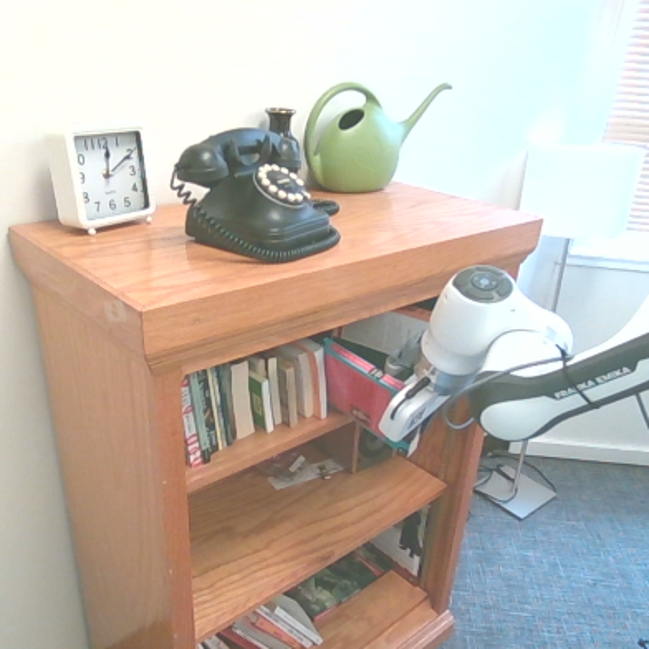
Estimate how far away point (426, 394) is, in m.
0.902
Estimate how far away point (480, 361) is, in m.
0.858
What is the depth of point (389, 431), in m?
0.921
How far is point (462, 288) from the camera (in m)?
0.787
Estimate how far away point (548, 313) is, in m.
0.811
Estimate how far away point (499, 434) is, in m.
0.774
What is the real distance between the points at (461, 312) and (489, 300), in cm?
3.5
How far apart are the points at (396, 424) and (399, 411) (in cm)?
2.4
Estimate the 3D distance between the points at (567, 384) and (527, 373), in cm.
5.1
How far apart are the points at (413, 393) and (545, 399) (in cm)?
19.6
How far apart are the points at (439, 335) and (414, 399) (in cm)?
10.6
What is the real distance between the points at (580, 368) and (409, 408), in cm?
25.0
